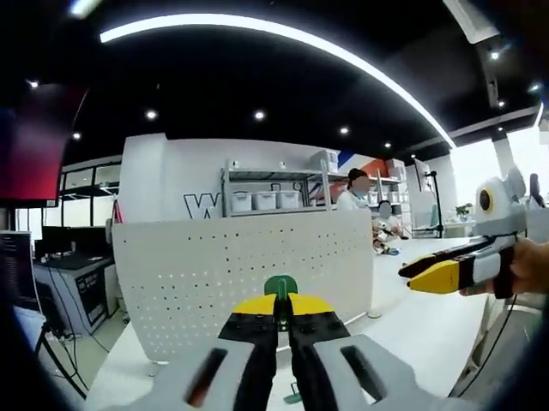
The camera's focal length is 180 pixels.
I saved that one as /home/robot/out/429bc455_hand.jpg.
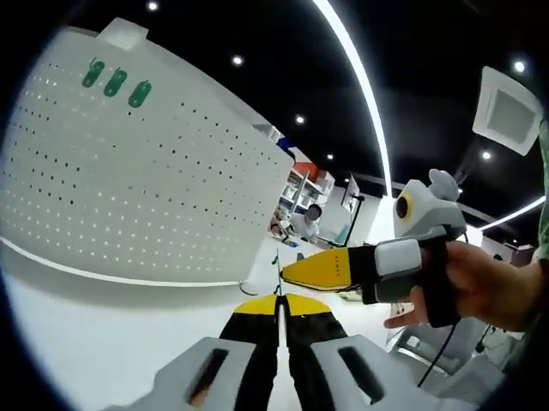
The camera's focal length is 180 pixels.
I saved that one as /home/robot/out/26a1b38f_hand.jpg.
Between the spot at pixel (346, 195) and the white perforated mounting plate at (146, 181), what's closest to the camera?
the white perforated mounting plate at (146, 181)
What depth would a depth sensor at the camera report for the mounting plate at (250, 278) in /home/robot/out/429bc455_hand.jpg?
38 centimetres
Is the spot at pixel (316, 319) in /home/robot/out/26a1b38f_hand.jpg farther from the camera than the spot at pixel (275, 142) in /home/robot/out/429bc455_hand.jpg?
no
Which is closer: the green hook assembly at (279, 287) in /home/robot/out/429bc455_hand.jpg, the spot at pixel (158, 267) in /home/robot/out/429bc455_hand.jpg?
the green hook assembly at (279, 287) in /home/robot/out/429bc455_hand.jpg
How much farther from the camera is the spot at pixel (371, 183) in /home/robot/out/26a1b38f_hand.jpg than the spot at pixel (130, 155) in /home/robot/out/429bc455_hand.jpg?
315 centimetres
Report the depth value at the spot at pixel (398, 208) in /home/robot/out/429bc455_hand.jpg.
387 centimetres
